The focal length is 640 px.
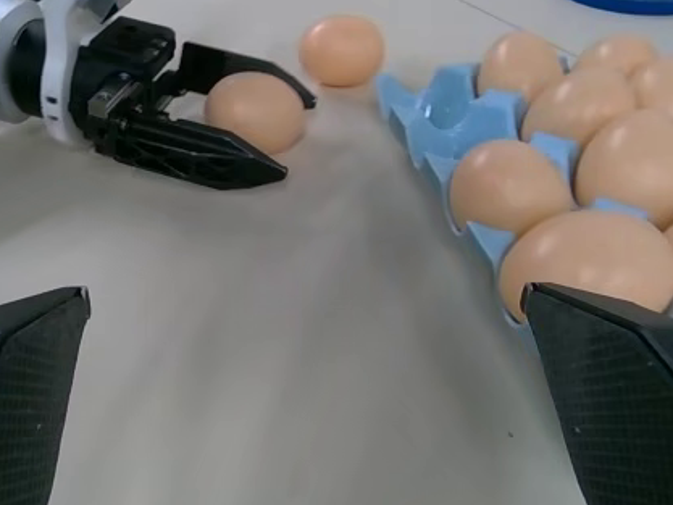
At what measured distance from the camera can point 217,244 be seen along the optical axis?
0.271 m

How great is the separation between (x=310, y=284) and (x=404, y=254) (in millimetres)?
43

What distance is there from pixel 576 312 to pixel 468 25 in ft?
1.344

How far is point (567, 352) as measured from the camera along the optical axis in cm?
9.4

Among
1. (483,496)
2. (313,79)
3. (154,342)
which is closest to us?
(483,496)

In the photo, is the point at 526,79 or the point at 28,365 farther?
the point at 526,79

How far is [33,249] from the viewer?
268 mm

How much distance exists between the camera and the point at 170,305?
0.242 metres

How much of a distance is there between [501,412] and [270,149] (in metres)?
0.171

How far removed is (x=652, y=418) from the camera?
0.074 metres

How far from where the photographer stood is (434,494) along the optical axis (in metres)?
0.187

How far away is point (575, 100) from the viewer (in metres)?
0.275

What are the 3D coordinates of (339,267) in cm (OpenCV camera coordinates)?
(0.1, 0.6, 26.1)

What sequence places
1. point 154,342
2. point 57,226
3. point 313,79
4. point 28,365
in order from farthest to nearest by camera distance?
point 313,79 → point 57,226 → point 154,342 → point 28,365

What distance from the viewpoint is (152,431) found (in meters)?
0.199

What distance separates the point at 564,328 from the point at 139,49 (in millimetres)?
272

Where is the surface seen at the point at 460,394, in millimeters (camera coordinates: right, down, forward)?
(41, 47, 215)

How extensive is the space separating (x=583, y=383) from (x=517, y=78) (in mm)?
251

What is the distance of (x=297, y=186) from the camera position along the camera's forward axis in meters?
0.306

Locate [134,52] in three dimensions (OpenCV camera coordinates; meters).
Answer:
(-0.099, -0.098, 0.304)

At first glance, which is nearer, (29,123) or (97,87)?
(97,87)

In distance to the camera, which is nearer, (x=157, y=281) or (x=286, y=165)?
(x=157, y=281)

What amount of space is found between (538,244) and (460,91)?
0.153 m
